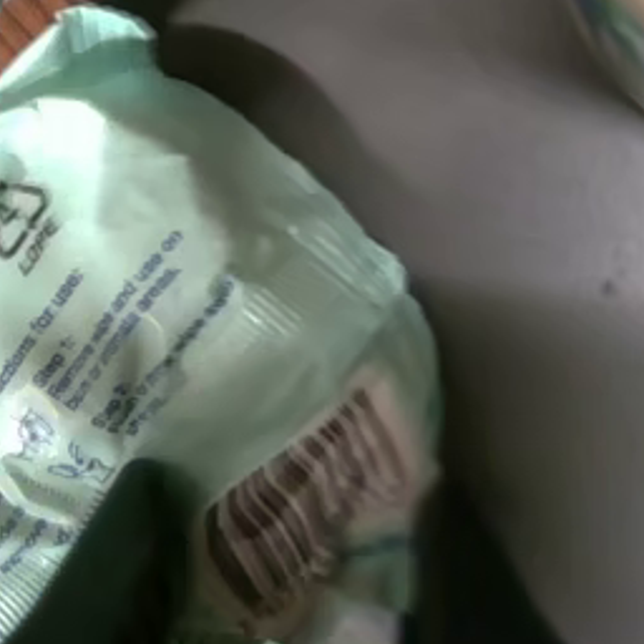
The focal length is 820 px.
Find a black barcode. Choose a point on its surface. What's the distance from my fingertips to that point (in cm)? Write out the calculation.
Where the fingertips would meet: at (238, 495), depth ≈ 9.5 cm
Black barcode: at (280, 519), depth ≈ 8.3 cm
Forward = object depth - fingertip depth = 8.3 - 9.5 = -1.2 cm
Right of the fingertips ≈ 0.4 cm
Down from the fingertips ≈ -0.2 cm
Distance = √(forward² + right² + down²) = √((-1.2)² + 0.4² + (-0.2)²) = 1.3 cm
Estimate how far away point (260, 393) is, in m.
0.09
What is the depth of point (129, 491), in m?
0.08
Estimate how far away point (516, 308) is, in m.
0.09
